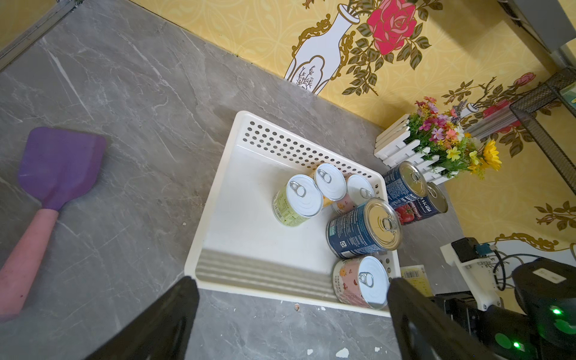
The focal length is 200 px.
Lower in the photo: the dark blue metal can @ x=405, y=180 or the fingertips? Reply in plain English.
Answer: The fingertips are lower in the photo.
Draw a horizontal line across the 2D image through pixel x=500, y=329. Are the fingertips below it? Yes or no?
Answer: No.
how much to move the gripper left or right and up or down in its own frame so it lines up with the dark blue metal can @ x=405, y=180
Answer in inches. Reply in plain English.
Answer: Aligning the claw with the dark blue metal can @ x=405, y=180 in the end effector's frame takes 10.0 in right and 4.8 in down.
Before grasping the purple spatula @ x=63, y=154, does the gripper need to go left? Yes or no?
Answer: Yes
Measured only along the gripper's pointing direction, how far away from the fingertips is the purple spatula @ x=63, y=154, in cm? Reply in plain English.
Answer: In the pointing direction, the distance still to close between the jaws and the purple spatula @ x=63, y=154 is 18.5 cm.
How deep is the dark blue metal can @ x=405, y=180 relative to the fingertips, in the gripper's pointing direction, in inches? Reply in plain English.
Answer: The axial distance from the jaws to the dark blue metal can @ x=405, y=180 is 12.8 in.
